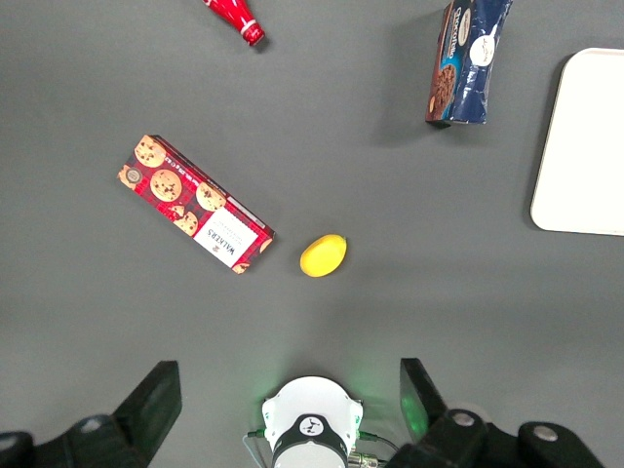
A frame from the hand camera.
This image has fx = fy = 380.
> Give a pixel on the yellow fruit, and its distance along the optical axis in mm. Return JSON.
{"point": [323, 255], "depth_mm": 577}
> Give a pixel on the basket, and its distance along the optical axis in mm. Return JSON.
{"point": null, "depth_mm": null}
> What's the distance from my viewpoint to the red box located at <196, 203> in mm? Return JSON.
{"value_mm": 562}
> what is distance between pixel <129, 82> and pixel <208, 211>
I need it in mm. Return JSON.
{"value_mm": 218}
